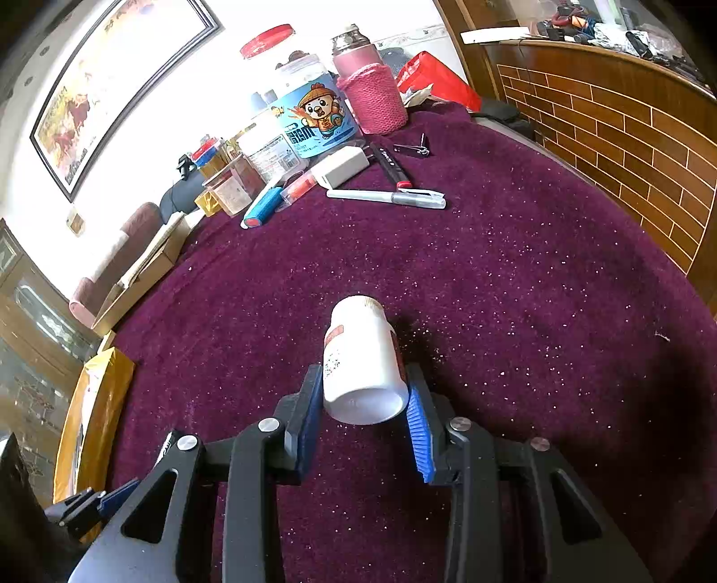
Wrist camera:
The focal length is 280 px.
- the surface at (364, 429) depth: 12 cm
- lens-to-surface at (338, 494) distance: 10 cm
- the surface at (380, 371) depth (from camera): 10 cm
- measured distance the surface at (364, 429) to the surface at (575, 185): 18 cm
- camera-to-surface at (259, 254) distance: 28 cm
